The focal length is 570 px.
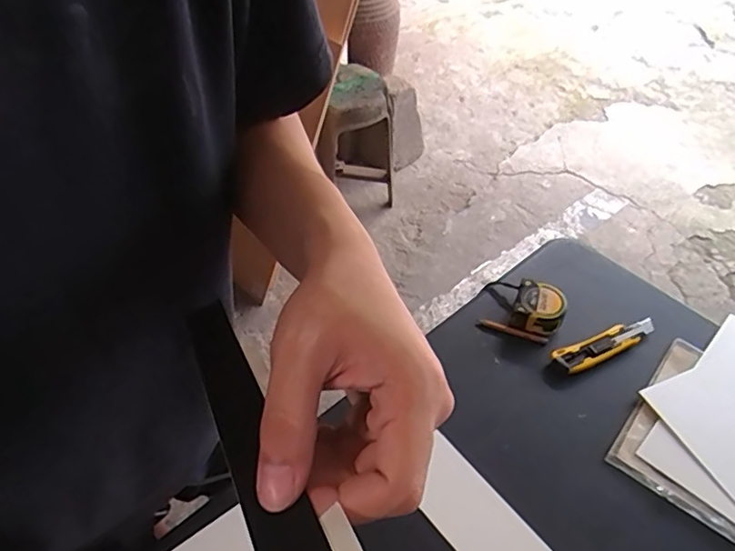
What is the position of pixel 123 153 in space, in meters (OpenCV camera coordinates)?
(-0.118, -0.059, 0.275)

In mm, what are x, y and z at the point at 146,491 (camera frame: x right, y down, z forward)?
(-182, 179, 469)

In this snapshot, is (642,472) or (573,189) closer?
(642,472)

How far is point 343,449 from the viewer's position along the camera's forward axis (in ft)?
0.838

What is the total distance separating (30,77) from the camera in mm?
224

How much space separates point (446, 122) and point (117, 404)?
229.5cm

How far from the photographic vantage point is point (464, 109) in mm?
2585

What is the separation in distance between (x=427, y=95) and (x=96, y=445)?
8.347ft

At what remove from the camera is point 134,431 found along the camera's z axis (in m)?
0.402

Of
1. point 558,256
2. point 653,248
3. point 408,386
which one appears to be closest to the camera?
point 408,386

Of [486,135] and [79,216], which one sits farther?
[486,135]

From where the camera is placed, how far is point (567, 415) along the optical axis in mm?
676

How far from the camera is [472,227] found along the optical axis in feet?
6.722

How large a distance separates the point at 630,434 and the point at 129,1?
658mm

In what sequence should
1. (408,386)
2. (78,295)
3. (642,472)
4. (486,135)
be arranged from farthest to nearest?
(486,135) → (642,472) → (78,295) → (408,386)

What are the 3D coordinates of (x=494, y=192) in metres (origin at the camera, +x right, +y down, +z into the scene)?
(0.484, -0.317, 2.161)

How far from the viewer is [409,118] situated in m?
2.204

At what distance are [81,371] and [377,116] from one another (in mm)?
1576

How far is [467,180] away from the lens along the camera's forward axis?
2.188 m

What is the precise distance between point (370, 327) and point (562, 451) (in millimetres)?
501

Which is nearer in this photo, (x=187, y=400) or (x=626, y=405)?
(x=187, y=400)

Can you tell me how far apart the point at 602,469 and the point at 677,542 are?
0.311ft

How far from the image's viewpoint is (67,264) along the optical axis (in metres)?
0.278
